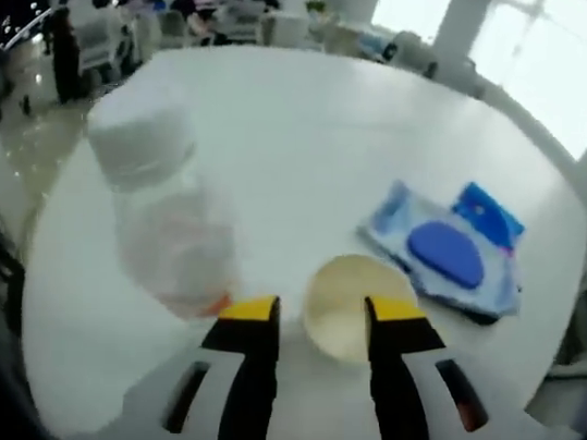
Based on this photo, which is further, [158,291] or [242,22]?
[242,22]

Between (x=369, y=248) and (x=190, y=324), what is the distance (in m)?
0.195

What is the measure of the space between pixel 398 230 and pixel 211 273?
215 mm

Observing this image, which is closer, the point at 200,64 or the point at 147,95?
the point at 147,95

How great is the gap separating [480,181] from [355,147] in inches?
12.14

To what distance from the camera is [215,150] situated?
29.8 centimetres

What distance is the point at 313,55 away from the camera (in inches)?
27.62

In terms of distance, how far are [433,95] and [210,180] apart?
3.044 ft

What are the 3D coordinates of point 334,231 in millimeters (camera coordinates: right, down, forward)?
(45, 13, 250)

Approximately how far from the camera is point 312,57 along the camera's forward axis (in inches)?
26.74

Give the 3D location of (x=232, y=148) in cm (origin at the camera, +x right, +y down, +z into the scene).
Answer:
(-8.7, -9.8, 30.6)

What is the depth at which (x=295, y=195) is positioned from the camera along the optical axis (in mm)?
272

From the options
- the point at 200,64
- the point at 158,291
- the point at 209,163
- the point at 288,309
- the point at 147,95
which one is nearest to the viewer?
the point at 158,291

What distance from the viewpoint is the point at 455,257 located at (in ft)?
0.708

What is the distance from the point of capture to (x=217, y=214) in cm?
24.1

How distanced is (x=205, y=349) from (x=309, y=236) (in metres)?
0.180

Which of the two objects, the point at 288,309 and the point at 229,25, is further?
the point at 229,25

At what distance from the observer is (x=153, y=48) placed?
1821 mm

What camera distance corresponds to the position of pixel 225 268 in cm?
10.7

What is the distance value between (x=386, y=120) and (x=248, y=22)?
8.834 ft

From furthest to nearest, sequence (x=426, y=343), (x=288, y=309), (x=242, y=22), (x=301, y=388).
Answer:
(x=242, y=22) → (x=288, y=309) → (x=301, y=388) → (x=426, y=343)

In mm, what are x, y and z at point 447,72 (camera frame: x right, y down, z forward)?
(956, -930, 1000)

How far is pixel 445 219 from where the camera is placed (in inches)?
9.94
